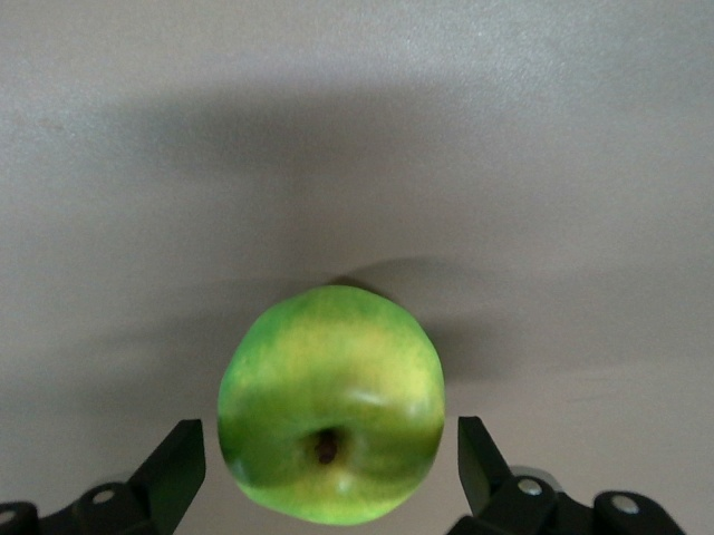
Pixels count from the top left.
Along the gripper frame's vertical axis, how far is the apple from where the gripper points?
Up: 27 mm.
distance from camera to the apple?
Roughly 126 mm.
